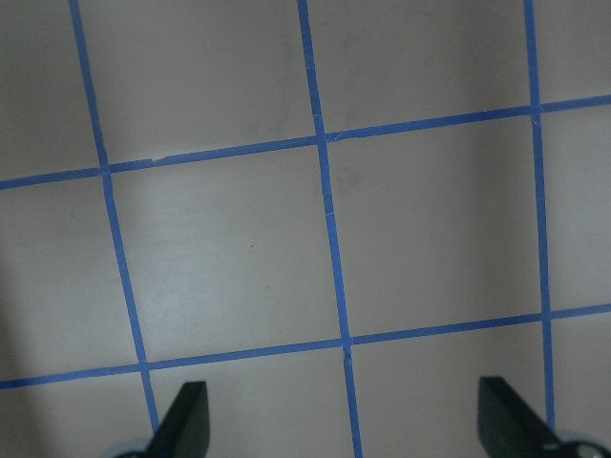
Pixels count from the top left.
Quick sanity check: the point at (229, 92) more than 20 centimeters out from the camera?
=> Yep
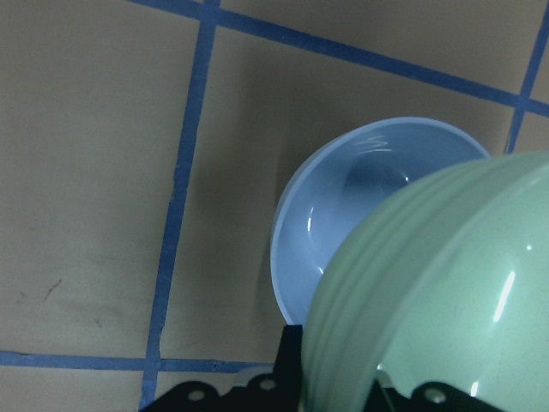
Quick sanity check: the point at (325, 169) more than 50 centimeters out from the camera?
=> Nope
